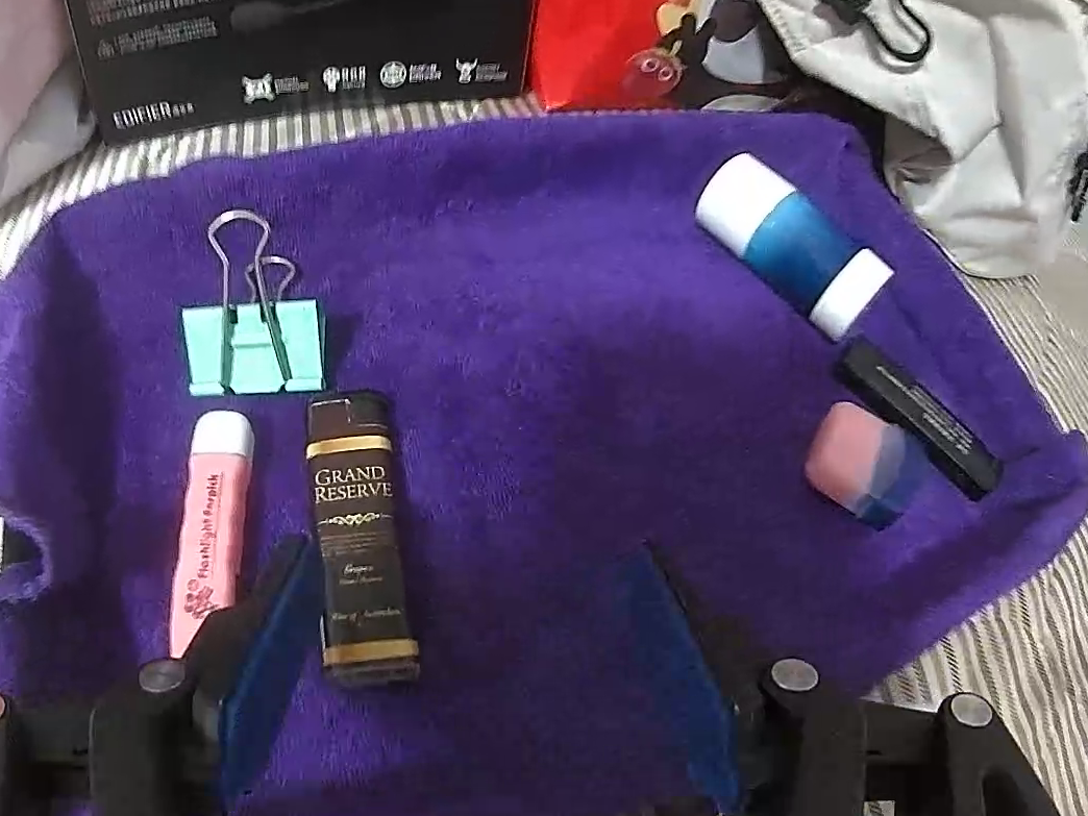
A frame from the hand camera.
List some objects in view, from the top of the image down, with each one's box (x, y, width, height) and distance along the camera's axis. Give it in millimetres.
blue white bottle: [696, 153, 197, 189]; 208 mm
mint green binder clip: [181, 208, 143, 188]; 179 mm
pink blue eraser: [806, 402, 124, 126]; 167 mm
pink tube: [169, 411, 84, 247]; 147 mm

